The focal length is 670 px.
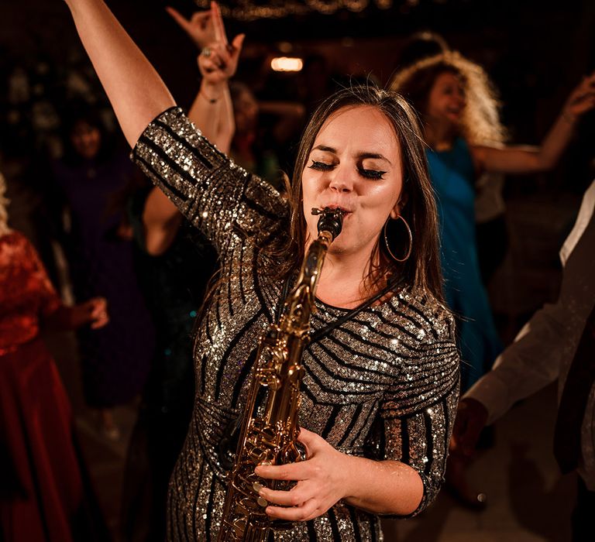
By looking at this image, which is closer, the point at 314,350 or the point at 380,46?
the point at 314,350

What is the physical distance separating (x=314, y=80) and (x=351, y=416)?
11.7ft

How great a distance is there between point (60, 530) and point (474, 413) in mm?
1395

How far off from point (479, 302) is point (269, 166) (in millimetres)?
1351

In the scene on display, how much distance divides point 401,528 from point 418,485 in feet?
6.07

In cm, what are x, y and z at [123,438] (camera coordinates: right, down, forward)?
(-93, 89, 359)

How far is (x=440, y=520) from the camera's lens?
284 centimetres

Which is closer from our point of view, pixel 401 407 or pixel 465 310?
pixel 401 407

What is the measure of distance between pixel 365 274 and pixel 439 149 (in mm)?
1583

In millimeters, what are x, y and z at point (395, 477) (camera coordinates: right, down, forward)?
(156, 329, 1071)

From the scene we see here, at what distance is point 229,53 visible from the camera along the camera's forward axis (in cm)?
163

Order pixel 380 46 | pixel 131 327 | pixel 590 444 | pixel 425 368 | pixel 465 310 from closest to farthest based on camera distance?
pixel 425 368 < pixel 590 444 < pixel 465 310 < pixel 131 327 < pixel 380 46

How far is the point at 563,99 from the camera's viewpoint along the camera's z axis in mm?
8312

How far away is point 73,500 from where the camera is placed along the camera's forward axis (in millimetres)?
2227

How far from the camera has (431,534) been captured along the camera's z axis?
2.75m

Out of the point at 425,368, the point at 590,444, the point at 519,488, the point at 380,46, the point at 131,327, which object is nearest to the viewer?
the point at 425,368

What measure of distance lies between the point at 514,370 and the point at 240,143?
194cm

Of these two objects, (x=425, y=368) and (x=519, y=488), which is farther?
(x=519, y=488)

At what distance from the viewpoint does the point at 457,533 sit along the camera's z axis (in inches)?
109

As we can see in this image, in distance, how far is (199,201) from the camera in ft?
4.22

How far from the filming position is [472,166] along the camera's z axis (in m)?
2.71

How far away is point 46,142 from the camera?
4.46 m

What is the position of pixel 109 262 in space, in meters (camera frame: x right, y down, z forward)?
(-1.03, -0.04, 3.68)
